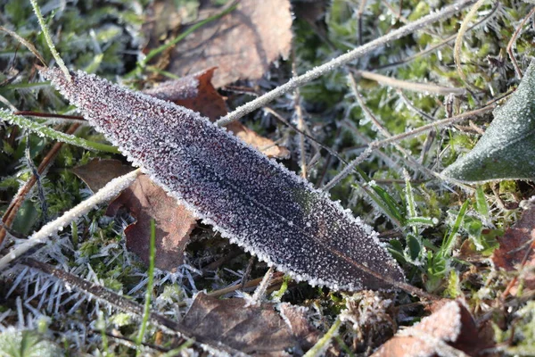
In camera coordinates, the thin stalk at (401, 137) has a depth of 143 mm.
